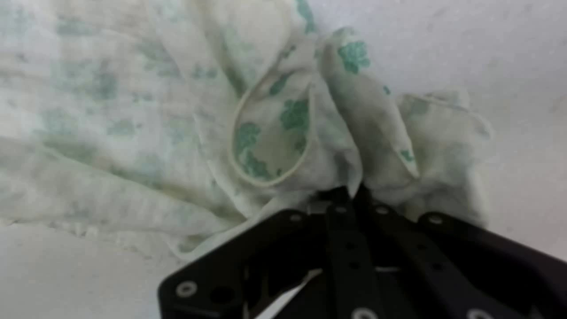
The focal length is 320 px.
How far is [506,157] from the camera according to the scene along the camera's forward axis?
0.547 feet

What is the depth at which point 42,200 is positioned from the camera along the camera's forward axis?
0.17m

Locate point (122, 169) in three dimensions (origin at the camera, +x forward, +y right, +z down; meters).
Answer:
(0.166, -0.083, 0.004)

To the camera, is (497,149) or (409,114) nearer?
(409,114)

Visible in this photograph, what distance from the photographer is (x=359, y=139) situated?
14.2 cm

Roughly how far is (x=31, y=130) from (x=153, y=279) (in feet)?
0.40

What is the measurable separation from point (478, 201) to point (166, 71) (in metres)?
0.14

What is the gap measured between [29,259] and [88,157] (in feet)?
0.36

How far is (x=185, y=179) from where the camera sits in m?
0.17

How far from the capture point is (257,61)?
13.4 cm

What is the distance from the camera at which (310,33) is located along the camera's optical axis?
0.13 metres

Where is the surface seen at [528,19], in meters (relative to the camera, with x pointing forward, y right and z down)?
(0.129, 0.096, -0.056)

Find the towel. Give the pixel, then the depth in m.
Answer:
(124,110), 0.151 m

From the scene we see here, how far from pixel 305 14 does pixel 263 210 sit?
0.279 ft

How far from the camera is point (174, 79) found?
144 mm

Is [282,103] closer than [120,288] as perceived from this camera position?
Yes

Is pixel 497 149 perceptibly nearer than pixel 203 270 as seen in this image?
No

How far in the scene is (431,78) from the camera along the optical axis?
14.2 centimetres
